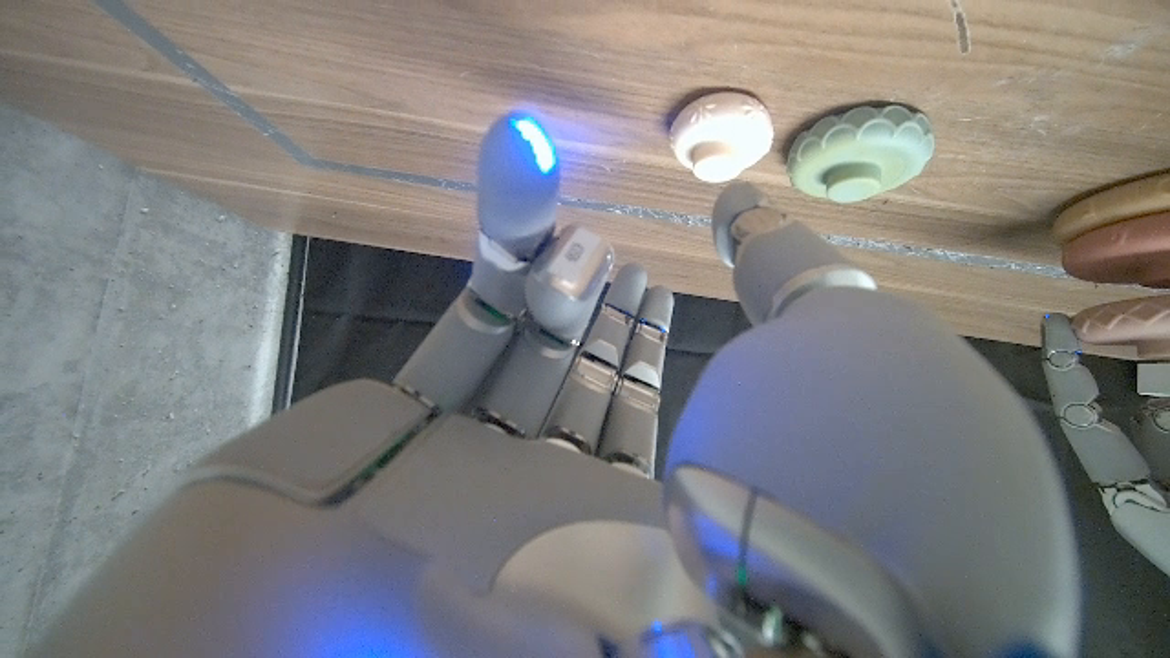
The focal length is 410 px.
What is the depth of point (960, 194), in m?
0.246
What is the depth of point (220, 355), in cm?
52.6
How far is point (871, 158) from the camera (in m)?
0.194
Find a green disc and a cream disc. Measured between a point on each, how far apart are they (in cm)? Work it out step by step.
Green disc: pixel (860, 154), depth ≈ 19.3 cm
Cream disc: pixel (721, 134), depth ≈ 19.4 cm
Difference across the image ≈ 6.6 cm
Depth difference = 19.4 - 19.3 = 0.1 cm
Straight-line distance = sqrt(difference across the image^2 + depth difference^2) = sqrt(6.6^2 + 0.1^2) = 6.6 cm
